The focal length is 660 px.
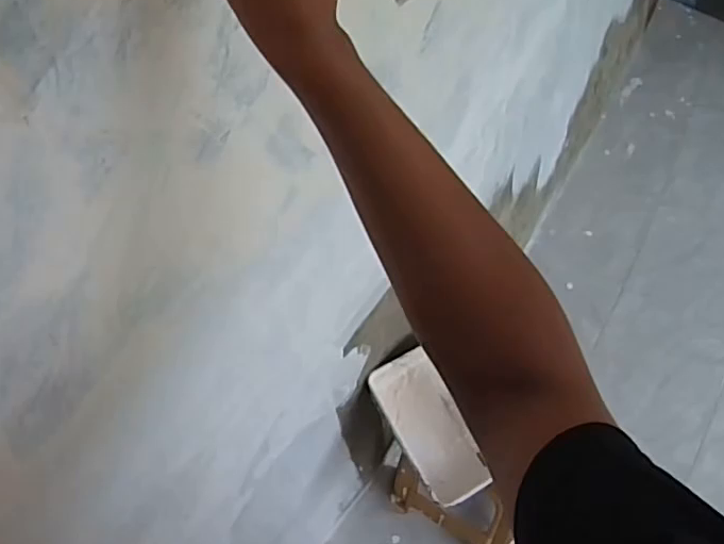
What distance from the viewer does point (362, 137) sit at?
1.116 feet

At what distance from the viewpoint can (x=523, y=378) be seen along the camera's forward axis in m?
0.332

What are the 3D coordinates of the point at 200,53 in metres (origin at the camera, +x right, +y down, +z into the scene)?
(-0.113, -0.162, 0.452)

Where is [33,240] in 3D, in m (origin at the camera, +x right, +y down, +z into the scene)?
(-0.213, -0.023, 0.388)

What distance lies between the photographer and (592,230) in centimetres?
190.2

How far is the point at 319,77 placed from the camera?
1.101ft

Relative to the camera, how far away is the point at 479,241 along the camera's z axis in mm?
343

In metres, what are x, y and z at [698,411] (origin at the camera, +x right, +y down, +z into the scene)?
(0.925, 0.350, 1.567)

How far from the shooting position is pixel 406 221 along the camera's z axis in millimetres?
344

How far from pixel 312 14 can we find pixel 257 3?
30 mm

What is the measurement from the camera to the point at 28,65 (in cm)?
32.9

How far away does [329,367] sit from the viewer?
0.962 m

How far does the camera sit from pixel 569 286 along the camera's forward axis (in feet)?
5.964
